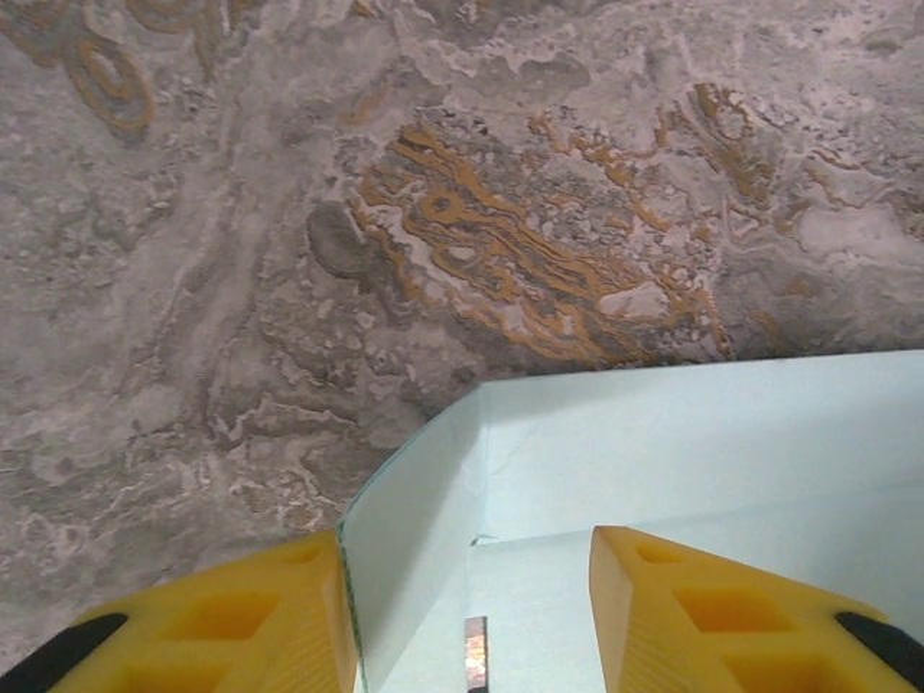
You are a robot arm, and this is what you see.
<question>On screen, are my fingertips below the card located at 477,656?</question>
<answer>no</answer>
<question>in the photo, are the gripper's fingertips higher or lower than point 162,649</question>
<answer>higher</answer>
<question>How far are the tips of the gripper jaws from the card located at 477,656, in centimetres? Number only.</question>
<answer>5</answer>
